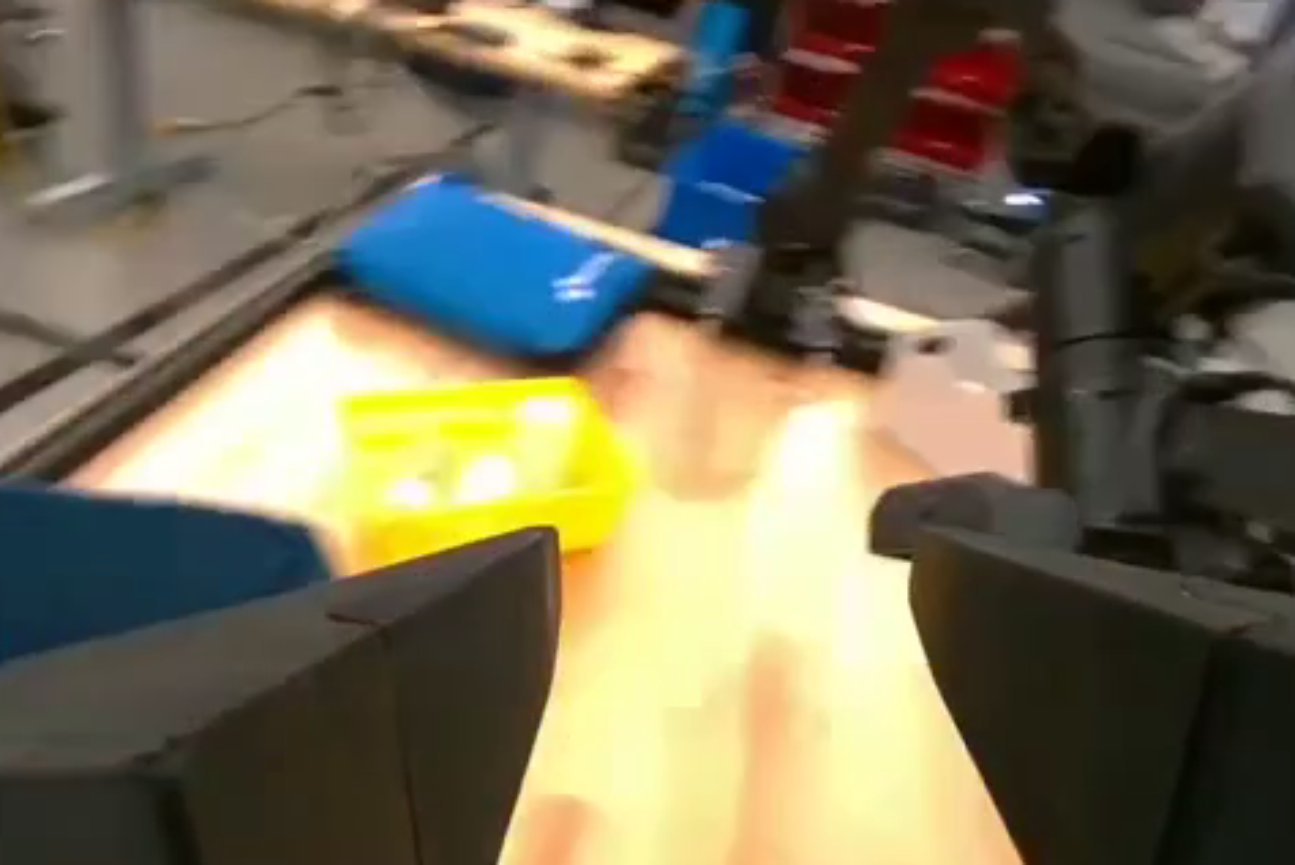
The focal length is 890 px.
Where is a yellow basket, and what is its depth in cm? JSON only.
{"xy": [497, 457], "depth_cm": 53.1}
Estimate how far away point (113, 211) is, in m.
2.481
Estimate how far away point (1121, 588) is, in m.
0.072
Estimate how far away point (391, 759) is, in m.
0.062
